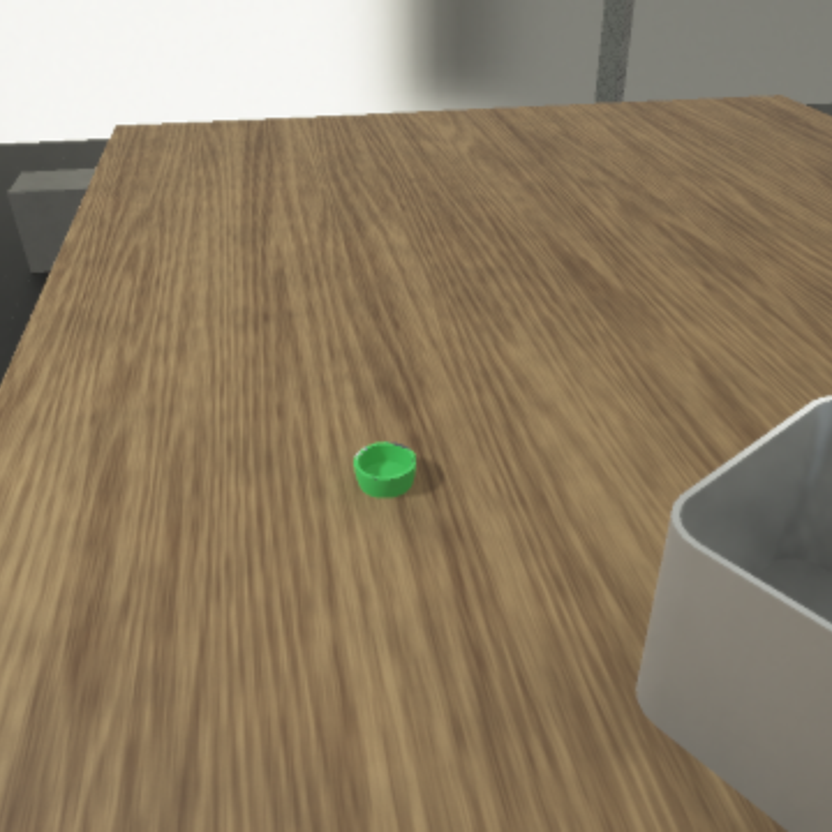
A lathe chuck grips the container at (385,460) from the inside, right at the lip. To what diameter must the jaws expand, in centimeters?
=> 3.4 centimeters
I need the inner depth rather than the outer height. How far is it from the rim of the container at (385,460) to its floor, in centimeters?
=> 1.3 centimeters
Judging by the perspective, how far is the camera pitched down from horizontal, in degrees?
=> 34°
